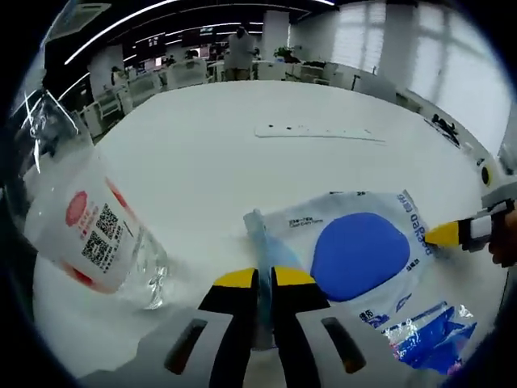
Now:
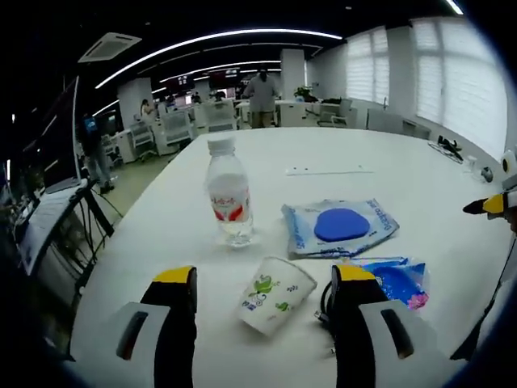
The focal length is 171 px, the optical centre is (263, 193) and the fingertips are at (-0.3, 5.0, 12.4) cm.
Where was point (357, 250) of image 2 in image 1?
[396, 306]
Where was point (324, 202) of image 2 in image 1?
[329, 198]
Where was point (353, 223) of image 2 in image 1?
[387, 246]
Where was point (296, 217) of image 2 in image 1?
[271, 245]
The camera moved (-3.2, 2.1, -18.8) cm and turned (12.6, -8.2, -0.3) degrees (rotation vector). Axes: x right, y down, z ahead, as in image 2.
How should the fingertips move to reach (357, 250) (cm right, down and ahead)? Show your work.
Same point in image 1: (396, 306)
Lens distortion: too large to triangulate
Estimated depth ≈ 23.8 cm
Right of the camera ≈ 15.3 cm
Down from the camera ≈ 9.3 cm
Offset = (right, down, depth) − fingertips = (15.3, 9.3, 23.8) − (-0.3, 5.0, 12.4) = (15.6, 4.3, 11.4) cm
Would closing now pinch that exact spot? no
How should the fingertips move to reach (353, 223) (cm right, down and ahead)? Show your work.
Same point in image 1: (387, 246)
Lens distortion: too large to triangulate
Estimated depth ≈ 28.2 cm
Right of the camera ≈ 16.6 cm
Down from the camera ≈ 5.6 cm
Offset = (right, down, depth) − fingertips = (16.6, 5.6, 28.2) − (-0.3, 5.0, 12.4) = (16.9, 0.6, 15.8) cm
Would closing now pinch that exact spot? no
